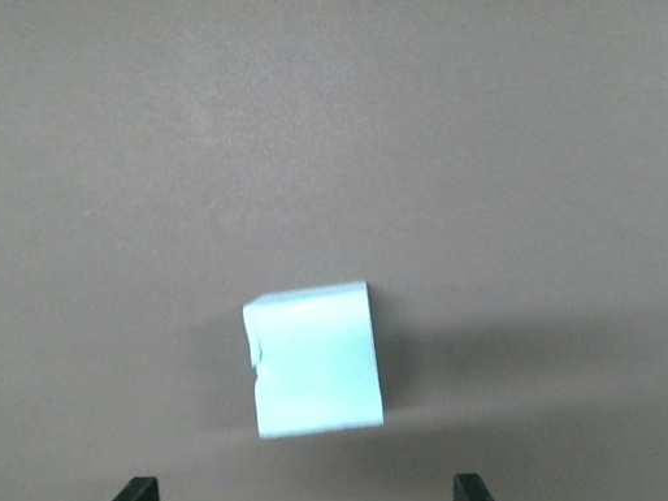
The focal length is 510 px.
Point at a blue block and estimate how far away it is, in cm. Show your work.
Location: (312, 337)
Edges: (255, 368), (375, 352)
Size in pixels = sqrt((375 - 255)**2 + (368 - 352)**2) = 121 px
True size ~ 5.9 cm
Distance = focal length * true size / size in pixels = 510 * 5.9 / 121 = 24.9 cm
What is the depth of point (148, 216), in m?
0.282
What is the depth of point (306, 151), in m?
0.274
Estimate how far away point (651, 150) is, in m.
0.268
